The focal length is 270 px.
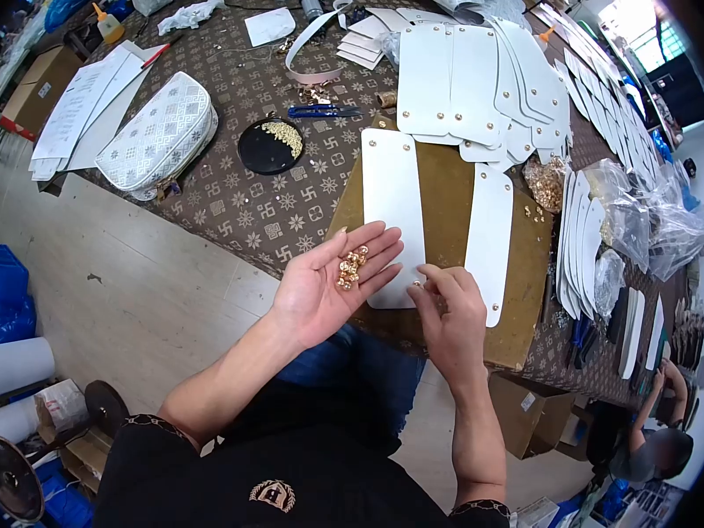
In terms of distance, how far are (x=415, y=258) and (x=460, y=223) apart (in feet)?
0.323

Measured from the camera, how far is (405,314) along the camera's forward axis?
36.6cm

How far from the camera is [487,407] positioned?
27.6 cm

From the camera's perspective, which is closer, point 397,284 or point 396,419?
point 397,284

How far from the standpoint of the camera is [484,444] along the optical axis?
0.277 m

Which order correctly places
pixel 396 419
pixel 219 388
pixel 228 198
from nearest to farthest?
pixel 219 388 → pixel 228 198 → pixel 396 419

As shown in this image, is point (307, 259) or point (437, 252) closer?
point (307, 259)

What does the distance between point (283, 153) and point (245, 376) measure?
0.309m

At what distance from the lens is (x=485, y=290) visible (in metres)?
0.381

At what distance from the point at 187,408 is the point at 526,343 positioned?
531 millimetres

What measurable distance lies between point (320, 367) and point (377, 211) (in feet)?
0.896

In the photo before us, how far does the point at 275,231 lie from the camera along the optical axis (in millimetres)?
359

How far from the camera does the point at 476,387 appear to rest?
0.268 meters

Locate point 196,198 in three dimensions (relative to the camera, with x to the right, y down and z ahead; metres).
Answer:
(-0.230, -0.100, 0.346)

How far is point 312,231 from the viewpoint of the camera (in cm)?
36.8

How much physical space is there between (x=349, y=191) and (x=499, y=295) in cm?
28.4

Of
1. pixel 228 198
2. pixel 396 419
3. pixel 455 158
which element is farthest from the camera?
pixel 396 419

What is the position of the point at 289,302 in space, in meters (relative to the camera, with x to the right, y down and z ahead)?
(-0.062, 0.039, 0.264)

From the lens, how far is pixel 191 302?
3.247 ft

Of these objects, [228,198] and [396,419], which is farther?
[396,419]

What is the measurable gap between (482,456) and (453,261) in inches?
11.63

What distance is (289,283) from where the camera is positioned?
266mm

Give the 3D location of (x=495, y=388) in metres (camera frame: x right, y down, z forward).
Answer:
(0.699, 0.586, 1.062)
